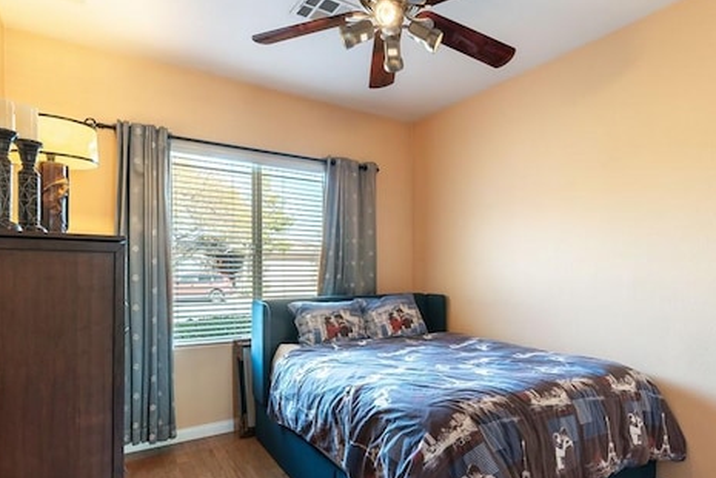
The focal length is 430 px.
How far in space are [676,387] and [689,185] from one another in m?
1.11

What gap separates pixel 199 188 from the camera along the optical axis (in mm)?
3398

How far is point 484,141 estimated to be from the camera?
140 inches

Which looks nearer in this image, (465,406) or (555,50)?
(465,406)

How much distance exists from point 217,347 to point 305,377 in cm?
127

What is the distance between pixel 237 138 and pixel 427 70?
60.8 inches

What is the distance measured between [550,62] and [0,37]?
11.3 feet

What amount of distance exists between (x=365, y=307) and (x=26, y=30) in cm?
281

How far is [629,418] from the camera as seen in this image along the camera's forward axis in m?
1.95

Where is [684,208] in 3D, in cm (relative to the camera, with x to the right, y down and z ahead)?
(178, -16, 217)

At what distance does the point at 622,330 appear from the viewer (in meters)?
2.41

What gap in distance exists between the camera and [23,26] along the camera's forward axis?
291 cm

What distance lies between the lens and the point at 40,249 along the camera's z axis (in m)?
1.79

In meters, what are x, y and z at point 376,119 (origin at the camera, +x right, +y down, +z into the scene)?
(0.20, -1.14, 4.20)

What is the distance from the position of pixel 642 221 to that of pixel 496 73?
1.55 metres

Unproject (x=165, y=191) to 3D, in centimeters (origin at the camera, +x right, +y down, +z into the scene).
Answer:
(-132, -31, 316)

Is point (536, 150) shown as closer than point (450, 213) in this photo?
Yes

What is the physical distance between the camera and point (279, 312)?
3.11m

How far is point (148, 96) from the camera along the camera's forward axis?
3.26 meters

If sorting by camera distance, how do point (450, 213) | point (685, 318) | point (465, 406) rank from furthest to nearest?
point (450, 213), point (685, 318), point (465, 406)

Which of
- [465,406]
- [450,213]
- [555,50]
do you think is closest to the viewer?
[465,406]

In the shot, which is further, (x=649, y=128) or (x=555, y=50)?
(x=555, y=50)

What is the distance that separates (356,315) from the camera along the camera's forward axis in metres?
3.32
